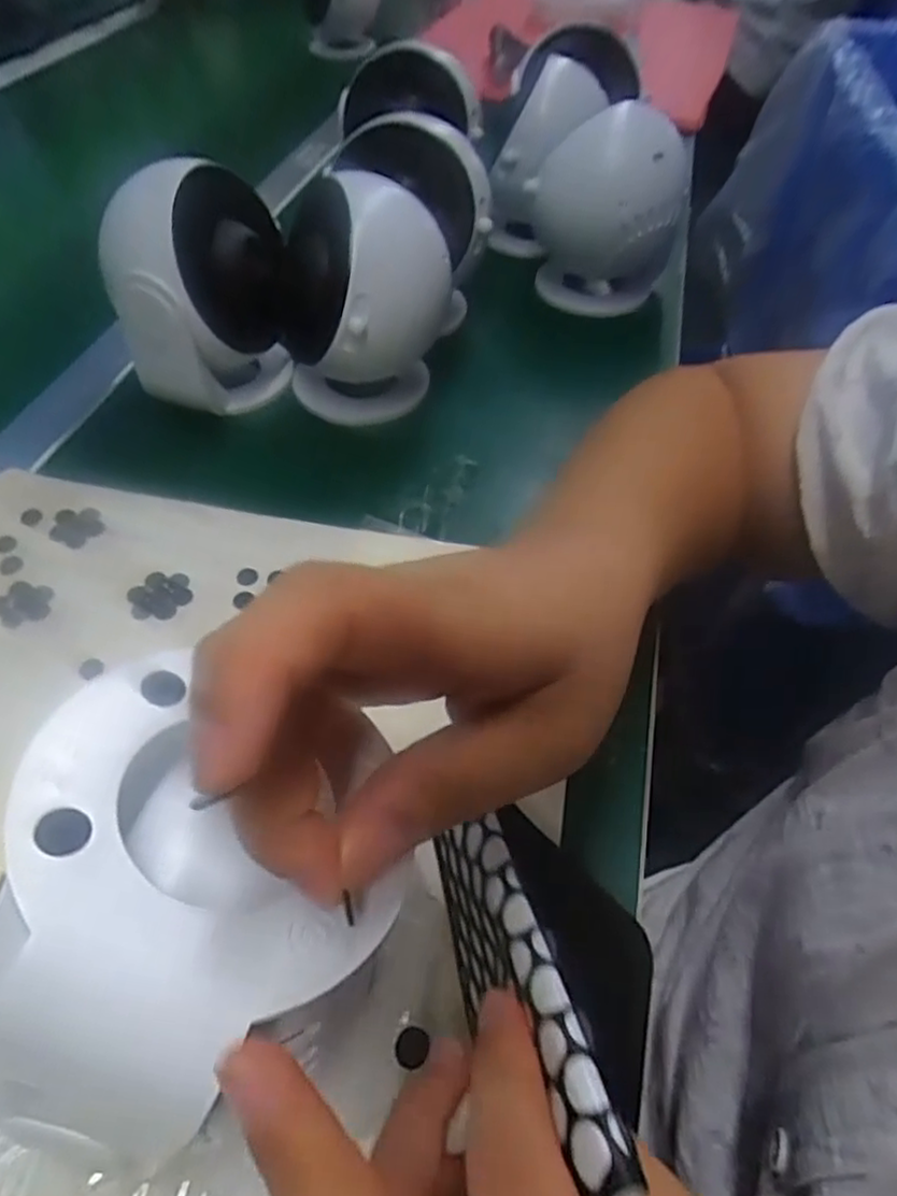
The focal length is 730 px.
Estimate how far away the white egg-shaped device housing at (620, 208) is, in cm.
50.7
